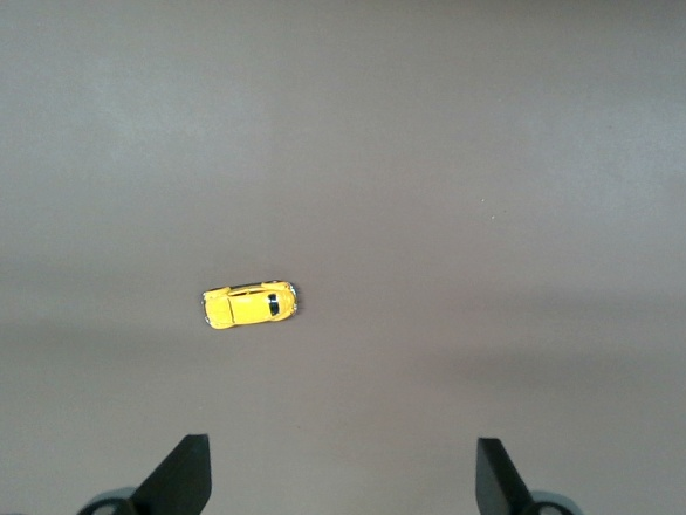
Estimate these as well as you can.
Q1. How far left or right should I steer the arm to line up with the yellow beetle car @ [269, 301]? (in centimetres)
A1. It comes to 10.8cm to the left.

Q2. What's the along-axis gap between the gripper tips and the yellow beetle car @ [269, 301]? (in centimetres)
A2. That'd be 35.5cm.

